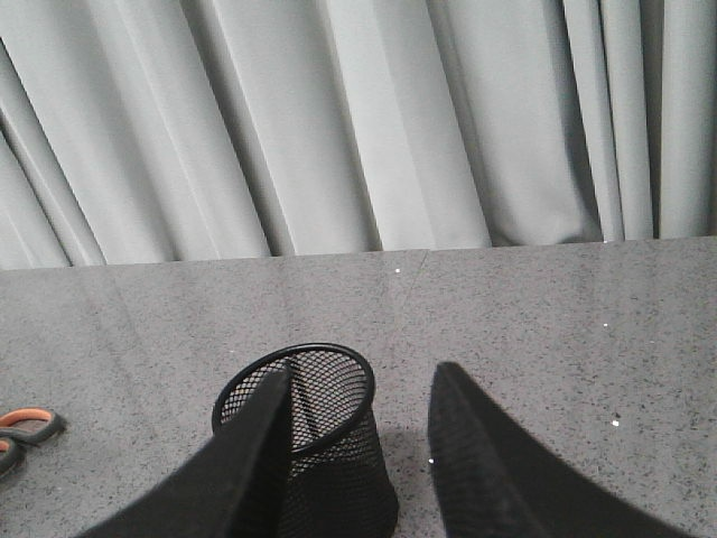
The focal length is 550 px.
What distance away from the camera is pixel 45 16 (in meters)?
0.638

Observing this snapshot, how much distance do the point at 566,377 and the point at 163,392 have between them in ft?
1.121

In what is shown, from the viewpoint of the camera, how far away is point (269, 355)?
1.101 ft

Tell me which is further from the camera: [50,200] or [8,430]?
[50,200]

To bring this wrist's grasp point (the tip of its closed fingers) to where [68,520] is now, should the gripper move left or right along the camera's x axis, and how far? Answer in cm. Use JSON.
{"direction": "left", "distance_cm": 20.2}

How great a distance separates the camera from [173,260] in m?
0.793

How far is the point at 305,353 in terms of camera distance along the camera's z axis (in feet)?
1.105

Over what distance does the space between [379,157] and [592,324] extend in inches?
11.42

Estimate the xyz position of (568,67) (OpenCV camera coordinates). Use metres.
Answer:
(0.205, -0.189, 0.552)

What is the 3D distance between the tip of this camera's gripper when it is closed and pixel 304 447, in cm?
16.1

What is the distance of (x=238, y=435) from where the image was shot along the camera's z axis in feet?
0.278

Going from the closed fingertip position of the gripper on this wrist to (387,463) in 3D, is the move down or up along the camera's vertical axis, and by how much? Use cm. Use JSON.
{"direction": "down", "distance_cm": 10.6}

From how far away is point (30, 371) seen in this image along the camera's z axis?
0.579 meters

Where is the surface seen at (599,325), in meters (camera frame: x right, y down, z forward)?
(0.194, 0.056, 0.452)

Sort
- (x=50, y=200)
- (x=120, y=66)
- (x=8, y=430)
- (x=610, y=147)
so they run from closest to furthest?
(x=8, y=430)
(x=610, y=147)
(x=120, y=66)
(x=50, y=200)

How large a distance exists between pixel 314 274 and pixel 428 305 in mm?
167

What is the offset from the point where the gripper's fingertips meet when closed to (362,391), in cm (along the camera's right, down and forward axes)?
(-0.1, 4.5, 19.8)

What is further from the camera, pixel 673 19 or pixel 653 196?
pixel 653 196

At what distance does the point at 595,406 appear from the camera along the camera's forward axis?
0.374 metres

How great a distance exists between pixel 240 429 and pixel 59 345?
2.049 ft

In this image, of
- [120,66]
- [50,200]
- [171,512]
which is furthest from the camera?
[50,200]

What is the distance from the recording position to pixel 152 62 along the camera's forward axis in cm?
61.8

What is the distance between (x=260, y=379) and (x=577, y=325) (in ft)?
0.892

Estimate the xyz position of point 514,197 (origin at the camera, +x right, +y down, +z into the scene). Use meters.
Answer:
(0.176, -0.069, 0.636)

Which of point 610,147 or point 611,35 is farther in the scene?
point 610,147

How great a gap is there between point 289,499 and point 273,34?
1.562ft

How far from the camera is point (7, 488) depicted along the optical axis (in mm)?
422
